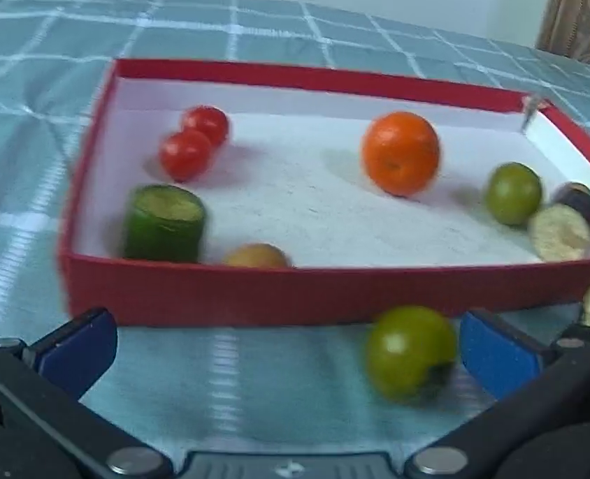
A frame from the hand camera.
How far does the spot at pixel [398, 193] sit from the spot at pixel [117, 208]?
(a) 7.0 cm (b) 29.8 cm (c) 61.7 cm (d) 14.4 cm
d
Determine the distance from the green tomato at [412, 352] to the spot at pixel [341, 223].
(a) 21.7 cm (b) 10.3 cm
b
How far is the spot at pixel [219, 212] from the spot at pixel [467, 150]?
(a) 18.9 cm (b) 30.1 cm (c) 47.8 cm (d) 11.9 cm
a
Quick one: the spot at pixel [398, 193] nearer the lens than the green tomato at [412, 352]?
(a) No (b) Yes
a
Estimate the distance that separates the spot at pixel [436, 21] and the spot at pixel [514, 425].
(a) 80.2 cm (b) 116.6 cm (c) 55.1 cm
b
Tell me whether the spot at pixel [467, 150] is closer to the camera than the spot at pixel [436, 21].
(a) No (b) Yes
b
